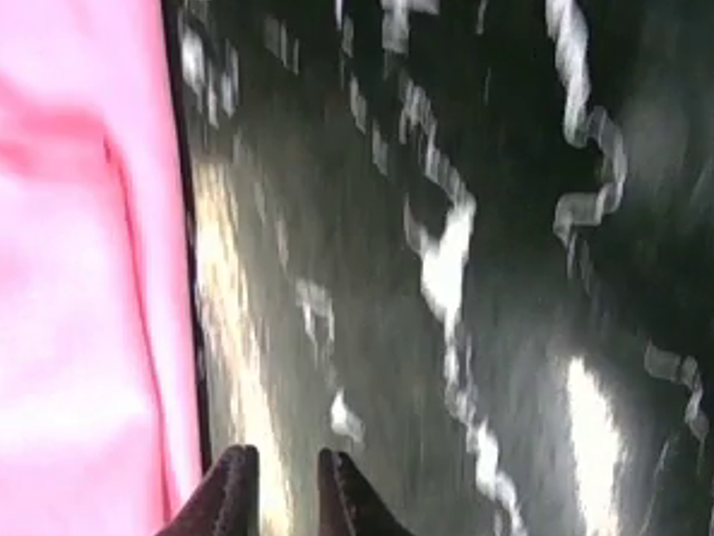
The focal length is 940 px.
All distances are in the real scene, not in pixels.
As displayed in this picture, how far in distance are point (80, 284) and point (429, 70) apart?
0.111 meters

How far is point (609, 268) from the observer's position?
0.789 feet

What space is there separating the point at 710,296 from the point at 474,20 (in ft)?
0.292

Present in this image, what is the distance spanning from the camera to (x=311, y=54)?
0.783 feet

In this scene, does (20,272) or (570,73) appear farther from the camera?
(20,272)

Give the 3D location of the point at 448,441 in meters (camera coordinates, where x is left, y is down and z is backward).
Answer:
(-0.025, 0.048, -0.262)

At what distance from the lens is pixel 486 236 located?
0.800 ft

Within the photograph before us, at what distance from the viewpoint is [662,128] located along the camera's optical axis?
22.9 cm

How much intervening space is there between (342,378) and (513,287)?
2.11 inches

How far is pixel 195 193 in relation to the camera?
254mm

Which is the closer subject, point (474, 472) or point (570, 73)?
point (570, 73)

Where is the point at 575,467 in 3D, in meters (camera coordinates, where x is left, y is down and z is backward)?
(-0.059, 0.055, -0.257)

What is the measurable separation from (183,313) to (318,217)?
0.047 m

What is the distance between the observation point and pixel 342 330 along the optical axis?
0.258 metres

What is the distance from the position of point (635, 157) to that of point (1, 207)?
0.547ft

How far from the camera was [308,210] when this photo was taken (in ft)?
0.820

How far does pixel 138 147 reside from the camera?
0.810 feet

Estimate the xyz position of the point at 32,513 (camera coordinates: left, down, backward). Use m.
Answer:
(0.102, 0.077, -0.284)

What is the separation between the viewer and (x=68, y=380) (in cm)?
26.9

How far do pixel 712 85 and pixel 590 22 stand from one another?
3.1 cm

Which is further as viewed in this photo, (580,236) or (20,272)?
(20,272)
